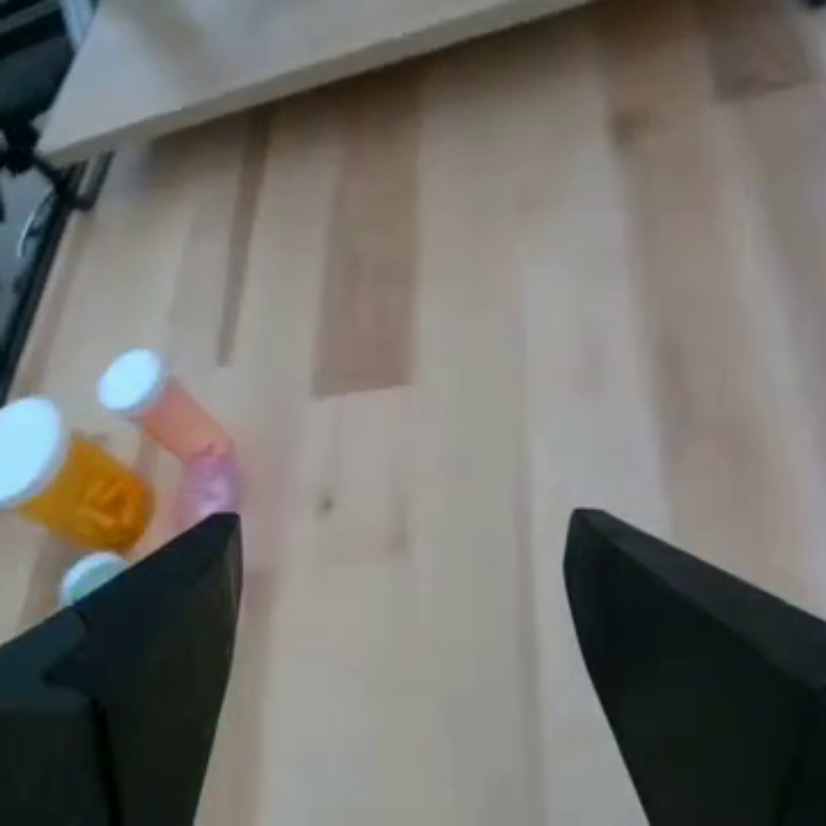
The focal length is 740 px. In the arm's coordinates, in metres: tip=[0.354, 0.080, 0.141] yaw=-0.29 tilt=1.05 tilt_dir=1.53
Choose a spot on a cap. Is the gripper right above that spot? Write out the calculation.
Cap: pixel (14, 457)
Where the gripper would land: (560, 750)
Gap right in the picture ≈ -0.169 m
Gap up in the picture ≈ 0.099 m
Picture right, in the arm's axes = (cos(yaw), sin(yaw)) = (cos(-0.29), sin(-0.29)) = (0.958, -0.286)
Picture up, in the arm's axes = (-sin(yaw), cos(yaw)) = (0.286, 0.958)
Move = gap right × picture right + gap up × picture up = -0.169 × (0.958, -0.286) + 0.099 × (0.286, 0.958) = (-0.134, 0.143) m
New position = tip + move = (0.354, 0.080) + (-0.134, 0.143) = (0.220, 0.223) m
Length of the move = √((-0.134)² + 0.143²) = 0.196 m
Lined up (within 0.02 m)? 0.196 ≥ 0.02, so no
